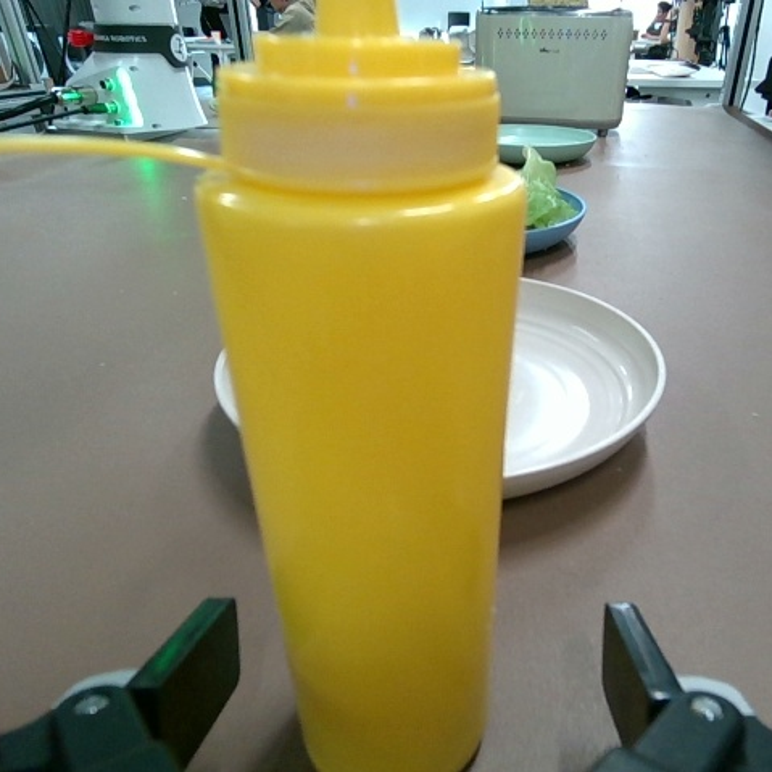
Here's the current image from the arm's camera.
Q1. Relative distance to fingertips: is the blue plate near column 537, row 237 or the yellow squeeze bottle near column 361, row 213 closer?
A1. yellow squeeze bottle

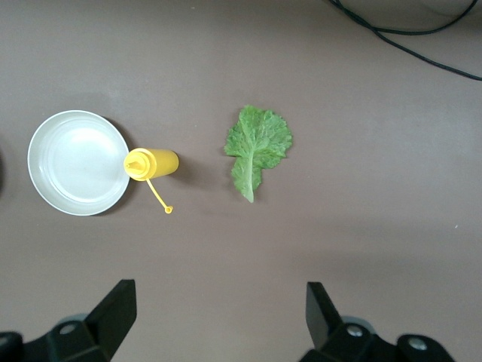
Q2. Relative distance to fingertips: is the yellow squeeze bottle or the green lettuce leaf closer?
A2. yellow squeeze bottle

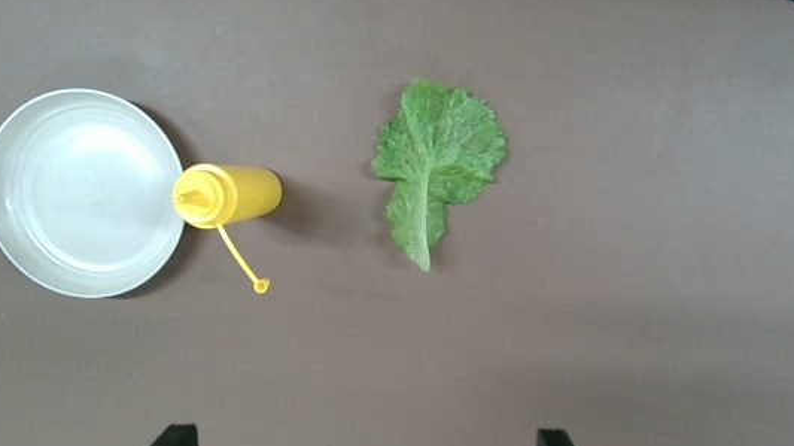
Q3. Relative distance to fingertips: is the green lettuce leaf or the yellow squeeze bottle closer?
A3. yellow squeeze bottle

